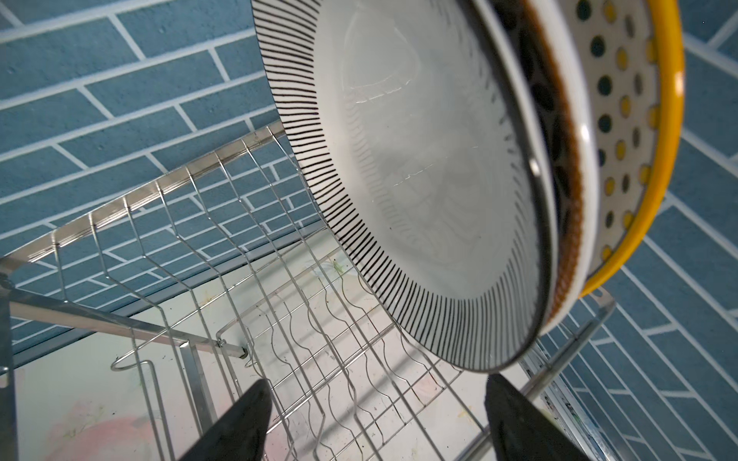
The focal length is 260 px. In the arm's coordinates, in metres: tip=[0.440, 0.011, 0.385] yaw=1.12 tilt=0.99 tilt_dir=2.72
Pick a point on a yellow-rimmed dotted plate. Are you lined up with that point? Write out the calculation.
Yellow-rimmed dotted plate: at (626, 34)
Where the gripper would land, going straight down: (381, 397)
Gap right in the picture ≈ 0.067 m
Gap up in the picture ≈ 0.072 m
Picture right, in the arm's axes = (cos(yaw), sin(yaw)) = (cos(1.12), sin(1.12)) = (0.436, 0.900)
Picture up, in the arm's axes = (-sin(yaw), cos(yaw)) = (-0.900, 0.436)
Move = gap right × picture right + gap up × picture up = 0.067 × (0.436, 0.900) + 0.072 × (-0.900, 0.436) = (-0.036, 0.092) m
Goal = tip + move = (0.440, 0.011) + (-0.036, 0.092) = (0.404, 0.103) m
Distance to move = √((-0.036)² + 0.092²) = 0.099 m
Lined up (within 0.02 m)? 0.099 ≥ 0.02, so no
